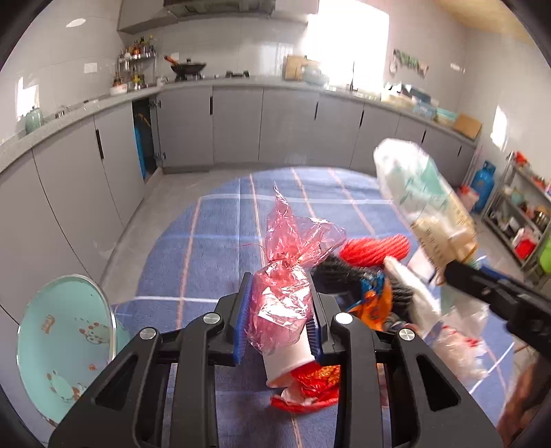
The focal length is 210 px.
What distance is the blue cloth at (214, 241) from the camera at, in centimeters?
25.8 cm.
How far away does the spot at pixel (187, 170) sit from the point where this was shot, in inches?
65.4 in.
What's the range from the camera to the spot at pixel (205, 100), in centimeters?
132.2 cm.
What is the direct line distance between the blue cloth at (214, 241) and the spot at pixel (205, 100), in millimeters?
1497 mm.
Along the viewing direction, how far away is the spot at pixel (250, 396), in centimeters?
12.6 cm.
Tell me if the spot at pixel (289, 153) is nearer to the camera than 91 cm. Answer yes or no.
No.
